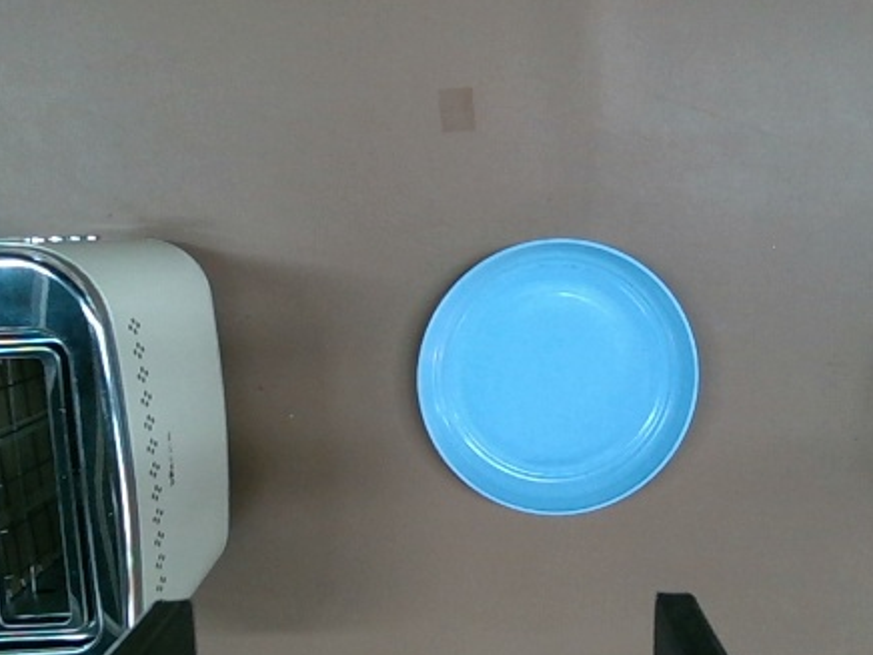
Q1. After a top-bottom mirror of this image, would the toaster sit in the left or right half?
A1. Left.

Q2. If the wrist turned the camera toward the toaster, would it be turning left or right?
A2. Left.

